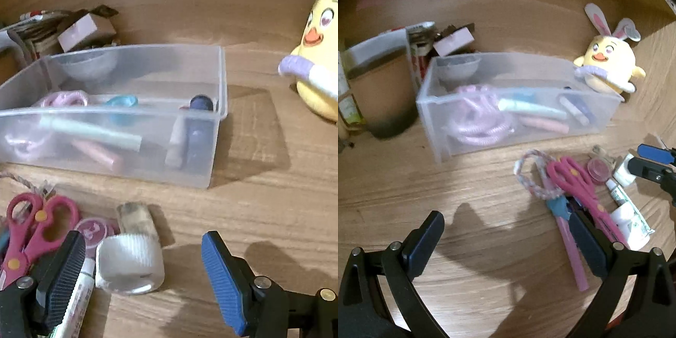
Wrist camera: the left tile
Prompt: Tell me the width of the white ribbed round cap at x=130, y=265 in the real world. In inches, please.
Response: about 1.4 inches

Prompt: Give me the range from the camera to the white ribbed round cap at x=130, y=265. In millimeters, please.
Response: about 118 millimeters

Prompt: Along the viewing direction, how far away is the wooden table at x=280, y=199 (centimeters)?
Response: about 17.0 centimeters

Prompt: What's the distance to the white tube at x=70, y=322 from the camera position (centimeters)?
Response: about 11.5 centimeters

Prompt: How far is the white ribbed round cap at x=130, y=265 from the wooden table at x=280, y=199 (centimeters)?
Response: about 13.4 centimeters

